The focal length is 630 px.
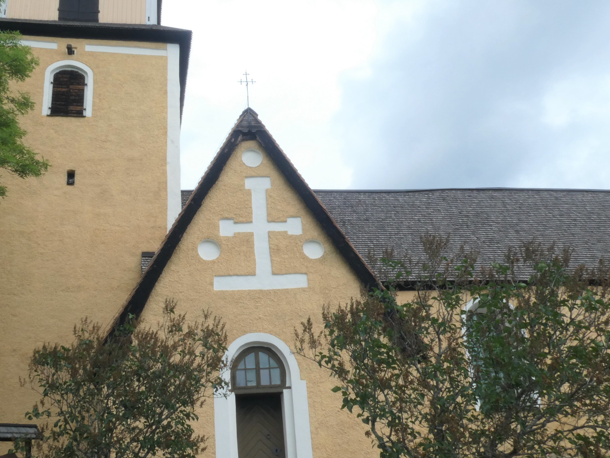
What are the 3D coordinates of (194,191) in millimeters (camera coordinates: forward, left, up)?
(11558, 2040, 696)

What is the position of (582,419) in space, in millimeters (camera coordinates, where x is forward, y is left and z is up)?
(11982, -5032, -3460)

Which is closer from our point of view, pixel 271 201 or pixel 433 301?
pixel 433 301

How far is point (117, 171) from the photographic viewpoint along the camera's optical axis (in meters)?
16.1

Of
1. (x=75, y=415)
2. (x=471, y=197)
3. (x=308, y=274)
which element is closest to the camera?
(x=75, y=415)

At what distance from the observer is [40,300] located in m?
14.3

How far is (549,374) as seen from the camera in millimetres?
5596

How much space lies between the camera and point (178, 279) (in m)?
11.2

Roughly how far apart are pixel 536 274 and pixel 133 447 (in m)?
4.79

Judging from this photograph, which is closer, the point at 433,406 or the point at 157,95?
the point at 433,406

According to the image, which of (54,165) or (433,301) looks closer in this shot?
(433,301)

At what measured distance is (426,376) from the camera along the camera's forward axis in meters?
5.81

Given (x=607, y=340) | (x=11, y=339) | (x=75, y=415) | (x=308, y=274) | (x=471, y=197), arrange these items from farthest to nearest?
1. (x=471, y=197)
2. (x=11, y=339)
3. (x=308, y=274)
4. (x=75, y=415)
5. (x=607, y=340)

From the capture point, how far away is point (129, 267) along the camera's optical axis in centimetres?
1507

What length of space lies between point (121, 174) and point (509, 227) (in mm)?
10861

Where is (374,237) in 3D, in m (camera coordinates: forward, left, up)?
(16.99, -1.81, -0.22)

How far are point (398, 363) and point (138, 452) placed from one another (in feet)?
10.7

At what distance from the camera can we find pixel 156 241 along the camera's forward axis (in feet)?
50.9

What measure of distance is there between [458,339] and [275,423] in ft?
20.8

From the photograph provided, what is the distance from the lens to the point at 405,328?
20.3ft

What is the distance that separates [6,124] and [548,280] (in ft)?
31.4

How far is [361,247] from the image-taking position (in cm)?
1626

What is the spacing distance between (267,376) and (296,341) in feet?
5.12
